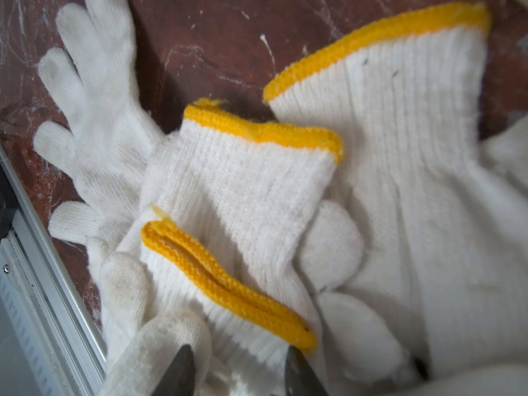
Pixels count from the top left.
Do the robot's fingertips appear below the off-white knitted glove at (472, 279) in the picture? Yes.
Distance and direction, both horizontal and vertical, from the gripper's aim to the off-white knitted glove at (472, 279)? Go 6.0 centimeters to the right and 4.5 centimeters up.
